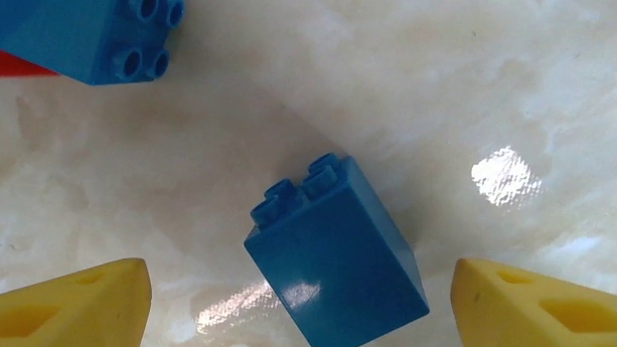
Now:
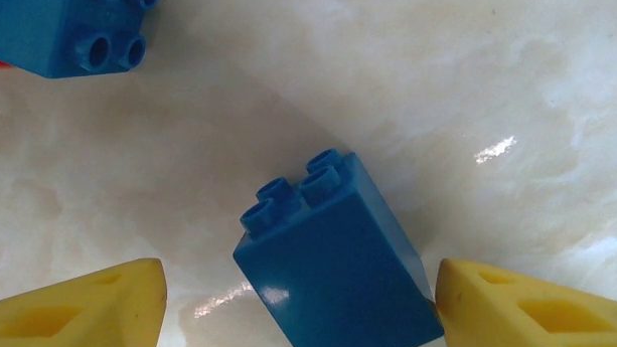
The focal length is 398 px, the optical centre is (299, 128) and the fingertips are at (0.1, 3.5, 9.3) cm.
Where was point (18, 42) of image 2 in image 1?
[65, 55]
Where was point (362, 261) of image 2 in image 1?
[357, 249]
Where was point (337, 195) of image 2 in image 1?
[333, 190]
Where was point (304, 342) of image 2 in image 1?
[308, 322]
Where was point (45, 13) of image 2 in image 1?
[90, 31]
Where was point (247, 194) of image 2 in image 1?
[256, 193]
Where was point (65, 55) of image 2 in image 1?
[105, 66]
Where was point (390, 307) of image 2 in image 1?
[382, 291]
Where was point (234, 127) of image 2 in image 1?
[244, 132]
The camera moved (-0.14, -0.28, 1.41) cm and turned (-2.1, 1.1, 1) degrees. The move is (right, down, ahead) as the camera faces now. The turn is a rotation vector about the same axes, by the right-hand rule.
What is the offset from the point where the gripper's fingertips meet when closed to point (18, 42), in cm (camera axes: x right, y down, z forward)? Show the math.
Match in image 1: (65, 55)
Lens distortion: small
With the camera's turn undone = (65, 55) rotated by (2.1, -1.1, -1) degrees = (51, 43)
Disparity in x = 51 − 18 = 33 px
Pixels from centre = 51 − 299 = -248 px
Depth = (focal length × move right − pixels from centre × move ahead) ÷ disparity = (398 × (-0.14) − (-248) × 1.41) ÷ 33 = (-55.72 − (-349.68)) ÷ 33 = 293.96 ÷ 33 = 8.9 cm
Right of the camera = (x − centre x) × depth ÷ focal length = (18 − 299) × 8.9 ÷ 398 = -6.3 cm
Down from the camera = (y − centre y) × depth ÷ focal length = (42 − 128) × 8.9 ÷ 398 = -1.9 cm
From the fingertips = (right, down, depth) − fingertips = (-6.3, -1.9, 8.9) − (0.1, 3.5, 9.3) = (-6.4, -5.4, -0.4) cm
Between the fingers? no
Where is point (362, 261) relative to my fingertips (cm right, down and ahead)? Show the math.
Match in image 1: (357, 249)
Lens distortion: small
With the camera's turn undone = (357, 249) rotated by (2.1, -1.1, -1) degrees = (351, 232)
Disparity in y = 232 − 261 = -29 px
Pixels from centre = 232 − 128 = 104 px
Depth = (focal length × move down − pixels from centre × move ahead) ÷ disparity = (398 × (-0.28) − 104 × 1.41) ÷ (-29) = (-111.44 − 146.64) ÷ (-29) = -258.08 ÷ (-29) = 8.9 cm
Right of the camera = (x − centre x) × depth ÷ focal length = (362 − 299) × 8.9 ÷ 398 = 1.4 cm
Down from the camera = (y − centre y) × depth ÷ focal length = (261 − 128) × 8.9 ÷ 398 = 3.0 cm
From the fingertips = (right, down, depth) − fingertips = (1.4, 3.0, 8.9) − (0.1, 3.5, 9.3) = (1.3, -0.5, -0.4) cm
Between the fingers? yes
